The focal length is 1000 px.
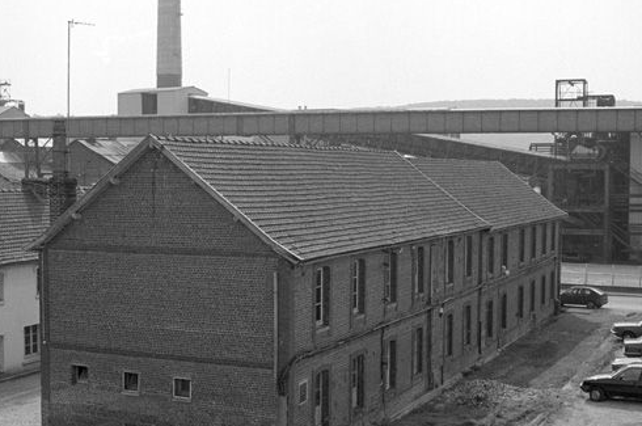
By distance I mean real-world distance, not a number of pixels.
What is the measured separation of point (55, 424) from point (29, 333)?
12211 millimetres

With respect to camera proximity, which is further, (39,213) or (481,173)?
(481,173)

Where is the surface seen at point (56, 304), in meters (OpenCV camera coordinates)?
(-7.42, 2.58, 27.56)

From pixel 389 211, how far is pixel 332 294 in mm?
6801

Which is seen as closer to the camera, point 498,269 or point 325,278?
point 325,278

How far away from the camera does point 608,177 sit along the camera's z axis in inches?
3052

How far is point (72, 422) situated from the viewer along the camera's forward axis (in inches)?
1072

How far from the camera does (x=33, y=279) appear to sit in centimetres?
3897

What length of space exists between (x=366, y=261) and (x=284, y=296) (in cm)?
504

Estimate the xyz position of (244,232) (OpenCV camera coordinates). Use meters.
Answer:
(-1.92, 0.49, 24.94)

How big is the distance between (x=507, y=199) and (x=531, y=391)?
56.9 ft

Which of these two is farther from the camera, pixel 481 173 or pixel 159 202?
pixel 481 173

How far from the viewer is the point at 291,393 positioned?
24549 mm

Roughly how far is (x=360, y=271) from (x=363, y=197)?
4.37 metres

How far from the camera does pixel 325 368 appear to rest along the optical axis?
2642cm

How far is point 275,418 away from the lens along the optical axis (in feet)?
79.5

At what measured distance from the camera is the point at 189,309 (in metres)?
25.6

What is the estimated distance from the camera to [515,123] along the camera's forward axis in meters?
74.5

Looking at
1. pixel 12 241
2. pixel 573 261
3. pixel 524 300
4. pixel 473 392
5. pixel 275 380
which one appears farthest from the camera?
pixel 573 261

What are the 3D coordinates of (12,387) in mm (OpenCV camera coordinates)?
(-11347, 6410, 35854)

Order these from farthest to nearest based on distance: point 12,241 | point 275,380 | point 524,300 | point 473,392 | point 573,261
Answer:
point 573,261
point 524,300
point 12,241
point 473,392
point 275,380

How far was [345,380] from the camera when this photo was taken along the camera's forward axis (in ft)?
90.5

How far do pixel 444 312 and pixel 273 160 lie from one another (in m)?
9.49
